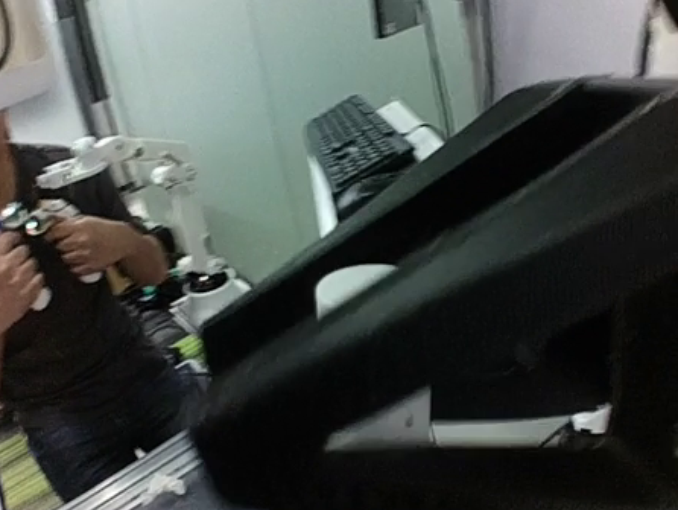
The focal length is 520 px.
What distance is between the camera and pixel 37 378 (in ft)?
2.845

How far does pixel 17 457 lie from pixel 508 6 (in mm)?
2404

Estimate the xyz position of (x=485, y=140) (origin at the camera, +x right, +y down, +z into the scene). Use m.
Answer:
(0.024, -0.019, 0.083)

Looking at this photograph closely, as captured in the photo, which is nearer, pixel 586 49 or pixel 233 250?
pixel 586 49

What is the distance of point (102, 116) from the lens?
3.230 metres

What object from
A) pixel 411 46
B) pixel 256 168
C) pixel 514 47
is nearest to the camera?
pixel 514 47

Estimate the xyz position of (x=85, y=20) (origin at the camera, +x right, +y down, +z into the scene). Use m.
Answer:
(-1.629, -1.435, 2.823)

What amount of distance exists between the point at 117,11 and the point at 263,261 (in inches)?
61.58

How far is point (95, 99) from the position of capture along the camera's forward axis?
309.8cm

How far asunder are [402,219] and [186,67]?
2245 millimetres

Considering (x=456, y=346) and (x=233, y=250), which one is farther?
(x=233, y=250)

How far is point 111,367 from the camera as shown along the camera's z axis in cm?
97.9

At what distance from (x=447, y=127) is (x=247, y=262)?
1753mm

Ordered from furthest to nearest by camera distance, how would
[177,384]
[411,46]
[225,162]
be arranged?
[225,162]
[411,46]
[177,384]

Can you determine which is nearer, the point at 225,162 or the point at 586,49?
the point at 586,49

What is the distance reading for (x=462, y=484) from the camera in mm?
59

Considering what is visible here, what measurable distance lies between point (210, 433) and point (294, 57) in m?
1.578

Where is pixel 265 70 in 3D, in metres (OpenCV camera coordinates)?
(-0.251, -0.605, 1.653)

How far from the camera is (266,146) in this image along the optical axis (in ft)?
6.070

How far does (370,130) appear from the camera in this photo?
2.765 feet

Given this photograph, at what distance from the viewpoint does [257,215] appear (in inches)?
84.53

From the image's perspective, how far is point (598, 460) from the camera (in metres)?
0.060
